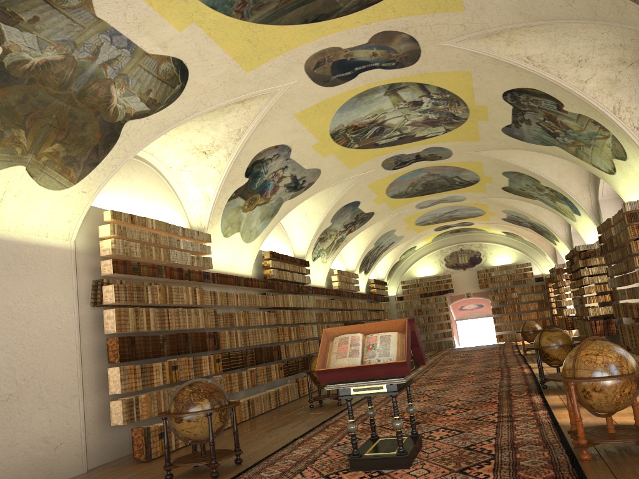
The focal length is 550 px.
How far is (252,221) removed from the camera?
16776mm

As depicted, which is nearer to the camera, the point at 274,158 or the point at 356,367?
the point at 356,367

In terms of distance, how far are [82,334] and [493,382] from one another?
1076 cm

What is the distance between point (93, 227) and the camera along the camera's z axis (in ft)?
36.7

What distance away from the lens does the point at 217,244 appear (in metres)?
15.5

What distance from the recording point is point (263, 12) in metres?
9.44

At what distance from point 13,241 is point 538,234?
27071 millimetres

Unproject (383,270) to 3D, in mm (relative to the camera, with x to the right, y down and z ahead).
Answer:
(4261, 1362, 36855)

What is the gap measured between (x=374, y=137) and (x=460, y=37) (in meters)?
5.86

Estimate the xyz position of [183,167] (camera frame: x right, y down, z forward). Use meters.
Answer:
(-3.40, -2.08, 13.84)

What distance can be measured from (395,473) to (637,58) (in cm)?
919

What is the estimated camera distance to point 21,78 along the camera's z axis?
26.6ft

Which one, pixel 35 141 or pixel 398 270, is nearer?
pixel 35 141

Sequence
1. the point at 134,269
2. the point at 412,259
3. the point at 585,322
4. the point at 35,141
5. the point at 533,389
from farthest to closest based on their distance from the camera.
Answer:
the point at 412,259 > the point at 585,322 > the point at 533,389 > the point at 134,269 > the point at 35,141

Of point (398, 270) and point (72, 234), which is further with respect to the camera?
point (398, 270)

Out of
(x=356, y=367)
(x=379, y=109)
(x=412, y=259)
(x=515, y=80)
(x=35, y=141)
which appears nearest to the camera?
(x=356, y=367)

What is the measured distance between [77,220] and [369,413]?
21.2 ft

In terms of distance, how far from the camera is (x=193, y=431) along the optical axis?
838 cm

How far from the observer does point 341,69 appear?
11975 mm

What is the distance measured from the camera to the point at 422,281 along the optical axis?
122 ft

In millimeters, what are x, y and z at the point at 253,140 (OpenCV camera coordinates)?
(-1613, -2709, 13552)

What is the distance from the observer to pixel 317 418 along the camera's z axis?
1285 cm

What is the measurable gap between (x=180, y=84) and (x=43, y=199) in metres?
3.19
